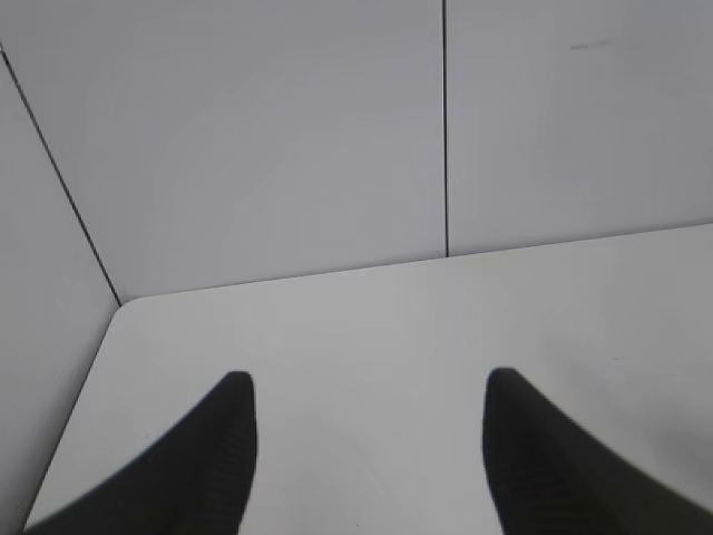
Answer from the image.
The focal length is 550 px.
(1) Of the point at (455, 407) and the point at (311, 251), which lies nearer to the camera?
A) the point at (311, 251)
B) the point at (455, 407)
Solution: B)
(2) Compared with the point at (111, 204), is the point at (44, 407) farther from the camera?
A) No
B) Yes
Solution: A)
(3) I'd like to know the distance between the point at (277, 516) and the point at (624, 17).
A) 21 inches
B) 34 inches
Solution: A)
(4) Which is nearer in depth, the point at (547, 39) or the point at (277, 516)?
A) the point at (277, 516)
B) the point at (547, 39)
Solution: A)
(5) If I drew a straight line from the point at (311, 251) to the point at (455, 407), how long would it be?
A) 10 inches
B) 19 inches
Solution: A)
